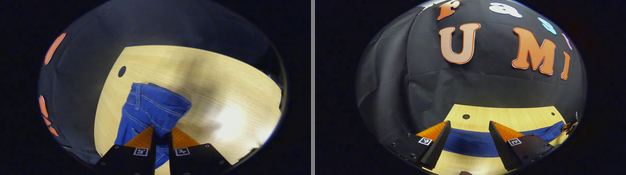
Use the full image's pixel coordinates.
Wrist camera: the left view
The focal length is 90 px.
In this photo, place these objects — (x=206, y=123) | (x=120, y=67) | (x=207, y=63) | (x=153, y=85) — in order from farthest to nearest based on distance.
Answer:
(x=120, y=67)
(x=153, y=85)
(x=207, y=63)
(x=206, y=123)

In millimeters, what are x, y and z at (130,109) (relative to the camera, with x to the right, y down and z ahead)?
(-64, 62, 197)

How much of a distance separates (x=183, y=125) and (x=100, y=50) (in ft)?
1.375

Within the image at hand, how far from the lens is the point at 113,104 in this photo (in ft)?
0.893

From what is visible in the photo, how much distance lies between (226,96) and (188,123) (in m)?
0.089

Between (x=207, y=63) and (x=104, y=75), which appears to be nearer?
(x=207, y=63)

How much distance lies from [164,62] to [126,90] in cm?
15.0

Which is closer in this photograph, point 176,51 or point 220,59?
point 220,59

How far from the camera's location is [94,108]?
35.3 centimetres

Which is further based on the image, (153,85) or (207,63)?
(153,85)

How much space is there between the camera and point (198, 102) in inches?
5.35

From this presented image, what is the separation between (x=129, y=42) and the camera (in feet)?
1.197

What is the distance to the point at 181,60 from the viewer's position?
184 mm

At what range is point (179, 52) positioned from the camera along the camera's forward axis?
0.194 meters

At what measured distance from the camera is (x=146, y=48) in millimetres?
276

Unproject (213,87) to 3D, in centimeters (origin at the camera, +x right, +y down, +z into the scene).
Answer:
(10.7, -0.1, 12.7)

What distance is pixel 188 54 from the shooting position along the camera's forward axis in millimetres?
179

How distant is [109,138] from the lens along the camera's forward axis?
0.245m

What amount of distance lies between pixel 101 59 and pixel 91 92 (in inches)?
7.14

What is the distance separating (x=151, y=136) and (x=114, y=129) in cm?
21.7

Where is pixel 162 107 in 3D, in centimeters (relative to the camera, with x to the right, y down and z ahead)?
(1.3, 4.1, 14.5)

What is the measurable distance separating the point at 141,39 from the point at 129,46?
0.076m

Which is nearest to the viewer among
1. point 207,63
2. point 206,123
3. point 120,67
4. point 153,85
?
point 206,123
